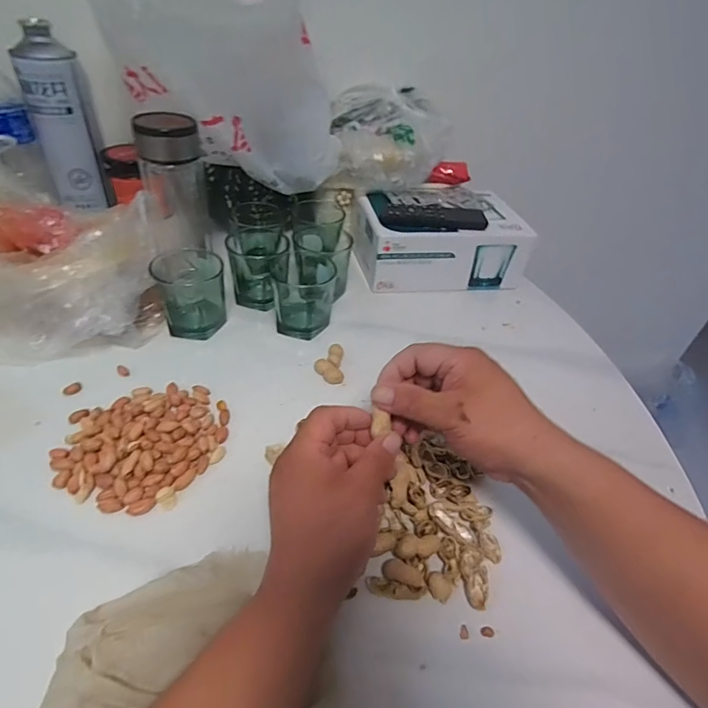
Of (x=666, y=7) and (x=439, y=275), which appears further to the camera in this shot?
(x=666, y=7)

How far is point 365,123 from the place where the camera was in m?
0.664

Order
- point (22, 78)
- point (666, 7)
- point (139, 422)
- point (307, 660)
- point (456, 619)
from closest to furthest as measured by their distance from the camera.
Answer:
point (307, 660)
point (456, 619)
point (139, 422)
point (22, 78)
point (666, 7)

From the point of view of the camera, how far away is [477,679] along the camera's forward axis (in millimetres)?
296

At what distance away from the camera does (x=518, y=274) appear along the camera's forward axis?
657mm

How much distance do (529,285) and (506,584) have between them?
1.533ft

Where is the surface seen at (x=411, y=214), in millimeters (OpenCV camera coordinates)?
(76, -183, 590)

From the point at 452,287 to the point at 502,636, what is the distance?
0.453 metres

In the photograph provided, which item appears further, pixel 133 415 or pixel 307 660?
pixel 133 415

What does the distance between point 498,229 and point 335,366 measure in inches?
12.14

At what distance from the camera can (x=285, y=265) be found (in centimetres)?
55.8

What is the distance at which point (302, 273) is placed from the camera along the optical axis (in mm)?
575

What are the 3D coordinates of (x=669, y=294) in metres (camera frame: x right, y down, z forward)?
(1.149, -0.216, 1.631)

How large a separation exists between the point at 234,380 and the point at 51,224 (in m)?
0.274

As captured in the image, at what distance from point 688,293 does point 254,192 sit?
5.281 feet

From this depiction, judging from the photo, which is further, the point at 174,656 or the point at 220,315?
the point at 220,315

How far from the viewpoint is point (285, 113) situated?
0.571 metres

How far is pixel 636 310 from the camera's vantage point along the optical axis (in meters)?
1.753

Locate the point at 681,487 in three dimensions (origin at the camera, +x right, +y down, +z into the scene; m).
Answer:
(0.314, 0.128, 0.429)

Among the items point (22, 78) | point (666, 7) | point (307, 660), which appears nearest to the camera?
point (307, 660)

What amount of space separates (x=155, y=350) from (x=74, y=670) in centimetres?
32.1

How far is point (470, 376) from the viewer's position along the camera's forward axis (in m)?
0.305

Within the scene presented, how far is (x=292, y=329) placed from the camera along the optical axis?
53.3 cm
